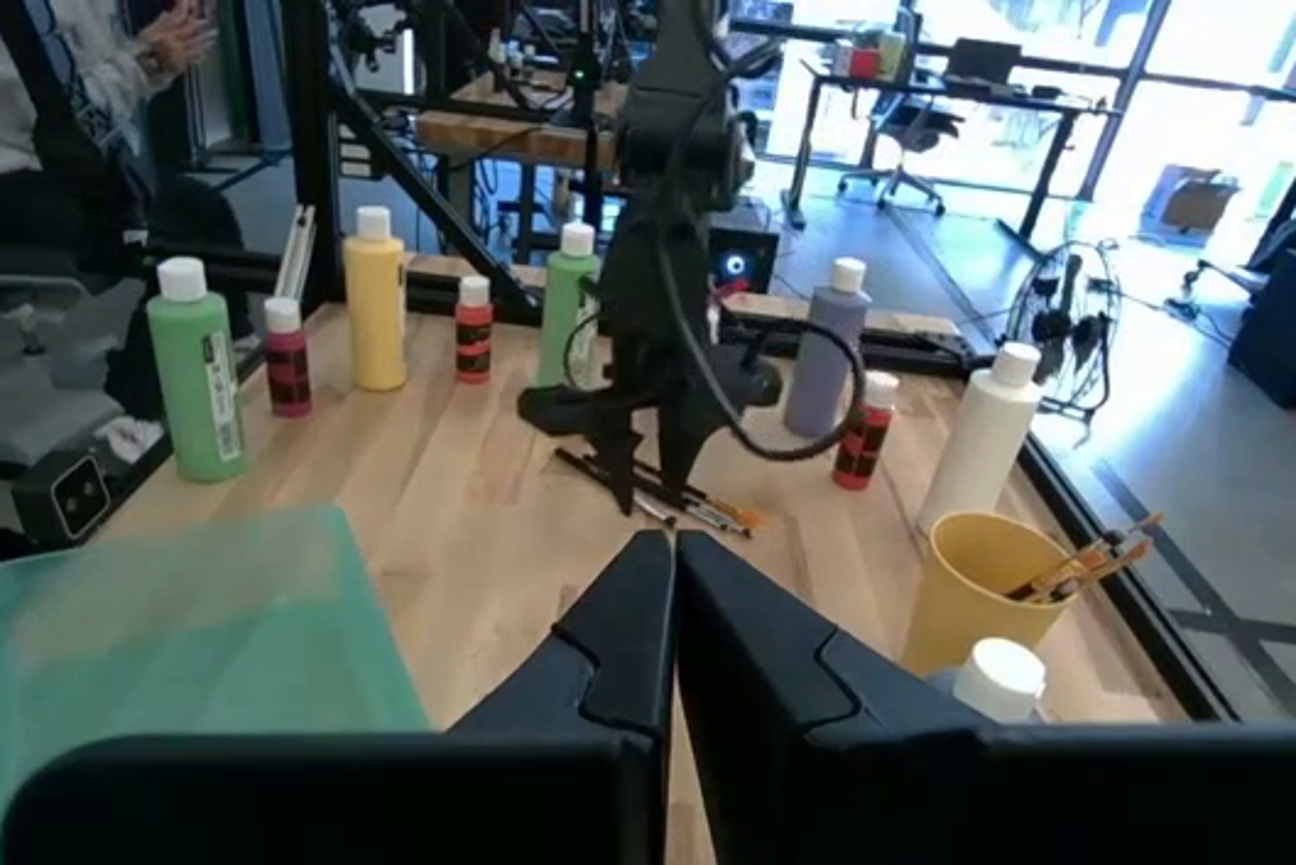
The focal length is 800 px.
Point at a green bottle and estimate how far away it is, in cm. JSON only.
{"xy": [189, 327], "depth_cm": 53.5}
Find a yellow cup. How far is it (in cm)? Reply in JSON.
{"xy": [990, 555], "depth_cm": 47.7}
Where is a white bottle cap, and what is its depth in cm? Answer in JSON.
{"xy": [1000, 682], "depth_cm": 28.4}
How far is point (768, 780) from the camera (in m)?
0.066
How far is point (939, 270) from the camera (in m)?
3.670
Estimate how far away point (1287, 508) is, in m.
2.320
